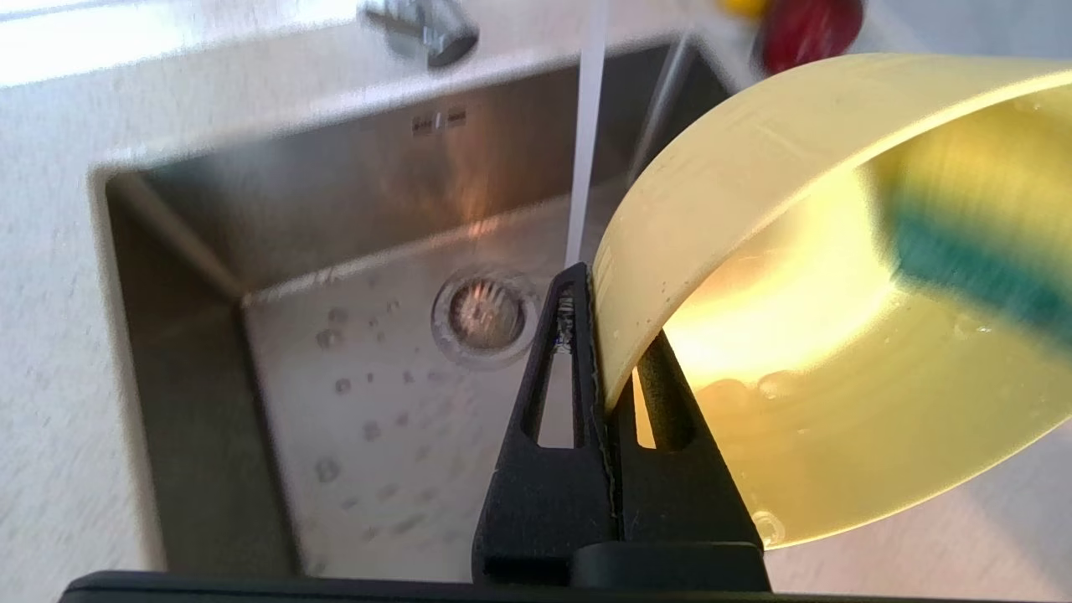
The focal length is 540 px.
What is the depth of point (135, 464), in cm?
31.4
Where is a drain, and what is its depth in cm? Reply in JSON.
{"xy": [486, 300], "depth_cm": 61.6}
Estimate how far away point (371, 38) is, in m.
0.474
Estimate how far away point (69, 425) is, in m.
0.318
